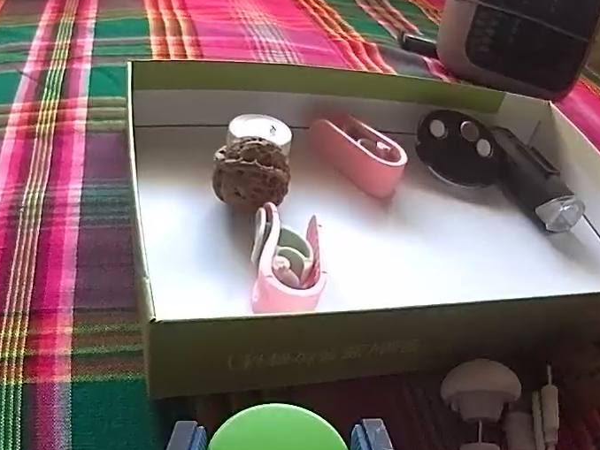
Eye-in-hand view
Measured across, the walnut at <250, 168> comes to 3 cm.
A straight line from the walnut at <250, 168> to the shallow green-sided box at <436, 276> would be 8 cm long.
